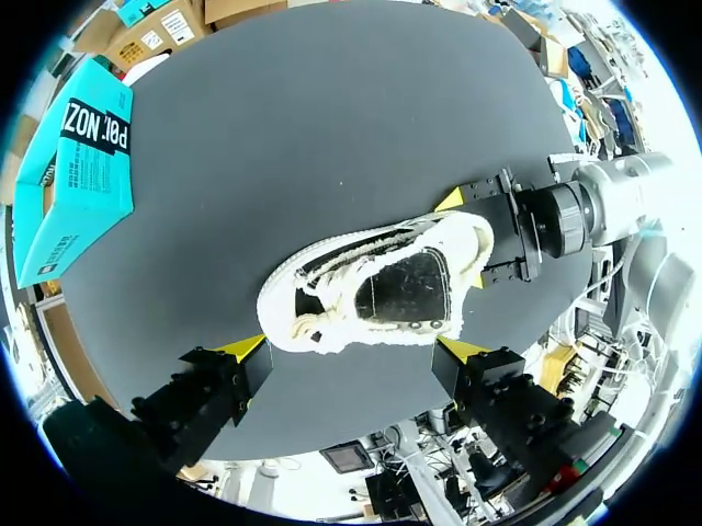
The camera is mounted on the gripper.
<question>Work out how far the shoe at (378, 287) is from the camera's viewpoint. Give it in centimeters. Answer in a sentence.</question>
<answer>The camera is separated from the shoe at (378, 287) by 17.5 cm.</answer>
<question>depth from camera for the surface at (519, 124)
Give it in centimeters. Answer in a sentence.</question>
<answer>The camera sees the surface at (519, 124) at a depth of 27.2 cm.</answer>
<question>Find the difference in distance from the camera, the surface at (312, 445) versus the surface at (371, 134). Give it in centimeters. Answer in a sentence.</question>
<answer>Along the optical axis, the surface at (312, 445) lies beyond the surface at (371, 134) by 3.9 cm.</answer>
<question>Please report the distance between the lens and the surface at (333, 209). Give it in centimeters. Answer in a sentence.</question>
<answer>The distance between the camera and the surface at (333, 209) comes out to 24.3 cm.</answer>
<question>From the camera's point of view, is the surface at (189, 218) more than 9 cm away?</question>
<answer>yes</answer>
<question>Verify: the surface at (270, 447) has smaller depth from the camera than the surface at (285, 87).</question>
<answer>no</answer>
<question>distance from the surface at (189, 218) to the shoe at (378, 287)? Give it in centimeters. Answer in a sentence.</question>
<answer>The shoe at (378, 287) lies at a distance from the surface at (189, 218) of about 22.5 cm.</answer>
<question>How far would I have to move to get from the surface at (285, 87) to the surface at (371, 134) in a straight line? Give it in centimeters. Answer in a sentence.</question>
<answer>A string stretched from the surface at (285, 87) to the surface at (371, 134) would measure 12.3 cm.</answer>
